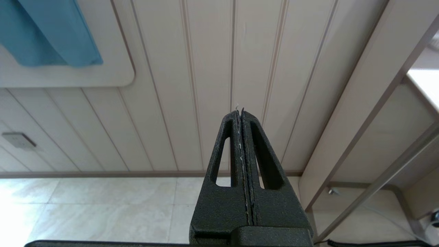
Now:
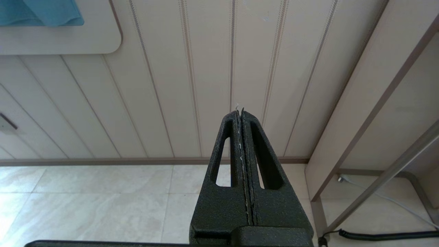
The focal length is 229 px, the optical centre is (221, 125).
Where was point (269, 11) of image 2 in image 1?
[263, 53]
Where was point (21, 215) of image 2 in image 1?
[38, 224]
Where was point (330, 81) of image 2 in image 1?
[319, 108]
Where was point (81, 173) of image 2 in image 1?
[92, 185]
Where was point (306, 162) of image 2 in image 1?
[300, 175]
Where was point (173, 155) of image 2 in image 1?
[176, 168]
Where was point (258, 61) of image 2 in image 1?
[255, 92]
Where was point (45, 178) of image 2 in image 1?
[59, 190]
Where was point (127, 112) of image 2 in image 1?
[137, 132]
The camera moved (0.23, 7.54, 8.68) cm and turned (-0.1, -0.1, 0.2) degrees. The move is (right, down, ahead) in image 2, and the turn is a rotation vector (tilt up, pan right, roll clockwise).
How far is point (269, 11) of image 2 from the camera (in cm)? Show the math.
Same point in image 1: (263, 53)
Lens distortion: small
Corrected for the turn = (263, 53) rotated by (0.1, 0.1, -0.2) degrees = (263, 52)
Disparity in y = 52 − 11 = 41 px
Pixels from centre = 52 − 125 = -73 px
Depth = (focal length × move down − pixels from centre × move ahead) ÷ disparity = (229 × 7.54 − (-73) × 8.68) ÷ 41 = (1726.66 − (-633.64)) ÷ 41 = 2360.3 ÷ 41 = 57.6 cm
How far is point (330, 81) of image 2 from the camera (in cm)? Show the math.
Same point in image 1: (319, 108)
Lens distortion: small
Corrected for the turn = (319, 108) rotated by (0.1, 0.1, -0.2) degrees = (319, 107)
Disparity in y = 107 − 81 = 26 px
Pixels from centre = 107 − 125 = -18 px
Depth = (focal length × move down − pixels from centre × move ahead) ÷ disparity = (229 × 7.54 − (-18) × 8.68) ÷ 26 = (1726.66 − (-156.24)) ÷ 26 = 1882.9 ÷ 26 = 72.4 cm
